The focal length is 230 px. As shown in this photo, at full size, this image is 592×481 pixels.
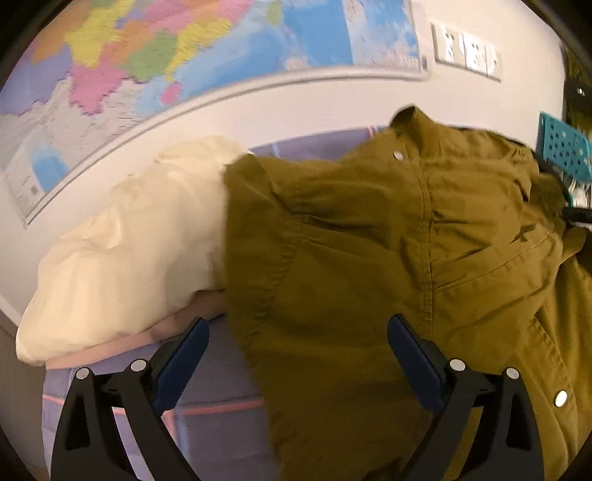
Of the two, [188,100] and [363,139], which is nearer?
[188,100]

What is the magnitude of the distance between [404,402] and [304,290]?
3.84 inches

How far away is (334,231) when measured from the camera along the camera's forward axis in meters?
0.161

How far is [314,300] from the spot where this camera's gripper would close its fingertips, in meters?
0.016

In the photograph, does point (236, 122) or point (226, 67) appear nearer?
point (226, 67)

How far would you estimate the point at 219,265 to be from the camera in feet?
0.520

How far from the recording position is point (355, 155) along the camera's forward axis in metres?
0.258

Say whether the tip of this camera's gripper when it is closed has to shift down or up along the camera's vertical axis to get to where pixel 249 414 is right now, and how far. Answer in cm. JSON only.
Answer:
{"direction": "down", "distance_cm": 7.4}

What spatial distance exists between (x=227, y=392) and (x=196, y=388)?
0.085 ft

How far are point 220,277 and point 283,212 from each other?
67mm

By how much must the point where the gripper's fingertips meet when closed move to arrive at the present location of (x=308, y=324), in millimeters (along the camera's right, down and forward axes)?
(9, 12, 5)

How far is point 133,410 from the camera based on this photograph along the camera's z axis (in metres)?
0.040

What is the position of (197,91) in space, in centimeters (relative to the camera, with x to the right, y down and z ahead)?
(-13.5, -22.0, 23.5)

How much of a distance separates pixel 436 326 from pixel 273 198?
0.153m

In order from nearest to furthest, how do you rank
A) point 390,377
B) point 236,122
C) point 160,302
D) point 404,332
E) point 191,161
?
point 404,332 < point 390,377 < point 160,302 < point 191,161 < point 236,122

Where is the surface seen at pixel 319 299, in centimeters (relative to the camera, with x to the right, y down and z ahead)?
(1.6, 3.2, 14.0)

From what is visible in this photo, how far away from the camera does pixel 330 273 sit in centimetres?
14.8

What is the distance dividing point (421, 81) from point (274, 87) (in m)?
0.269

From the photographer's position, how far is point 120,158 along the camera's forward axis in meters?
0.256

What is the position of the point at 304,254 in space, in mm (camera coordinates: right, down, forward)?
(7, 3, 155)

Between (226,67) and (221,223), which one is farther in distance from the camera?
(226,67)

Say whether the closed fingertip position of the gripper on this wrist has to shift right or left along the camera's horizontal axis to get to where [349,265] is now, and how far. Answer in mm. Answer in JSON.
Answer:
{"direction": "right", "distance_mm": 37}

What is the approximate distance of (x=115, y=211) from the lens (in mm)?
151

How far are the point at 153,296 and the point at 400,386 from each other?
6.70 inches

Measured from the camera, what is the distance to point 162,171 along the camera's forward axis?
0.188 metres

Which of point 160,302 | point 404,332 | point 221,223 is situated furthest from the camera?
point 221,223

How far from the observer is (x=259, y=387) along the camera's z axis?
0.420 feet
